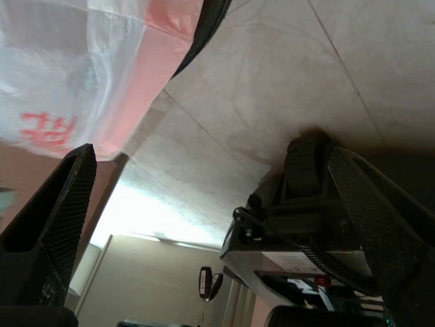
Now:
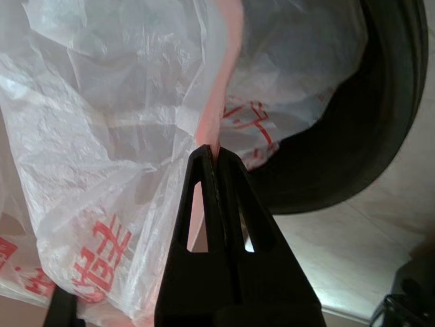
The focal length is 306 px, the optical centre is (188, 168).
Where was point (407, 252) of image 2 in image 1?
[257, 183]
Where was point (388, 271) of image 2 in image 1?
[242, 202]
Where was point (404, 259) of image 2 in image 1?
[254, 189]
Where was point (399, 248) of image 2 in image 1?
[251, 179]
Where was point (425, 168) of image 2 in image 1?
[273, 100]
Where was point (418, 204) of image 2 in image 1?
[266, 135]
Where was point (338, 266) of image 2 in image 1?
[204, 201]
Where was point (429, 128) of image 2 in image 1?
[277, 59]
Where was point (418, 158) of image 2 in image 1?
[268, 89]
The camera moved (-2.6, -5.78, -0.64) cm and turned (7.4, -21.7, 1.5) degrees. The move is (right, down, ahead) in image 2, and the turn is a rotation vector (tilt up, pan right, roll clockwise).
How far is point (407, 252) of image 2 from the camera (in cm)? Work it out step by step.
Same point in image 1: (257, 183)
Lens distortion: too large to triangulate
Depth: about 62.0 cm
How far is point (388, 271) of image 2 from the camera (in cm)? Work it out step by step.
Same point in image 1: (242, 202)
Lens distortion: too large to triangulate
Depth: about 72.5 cm
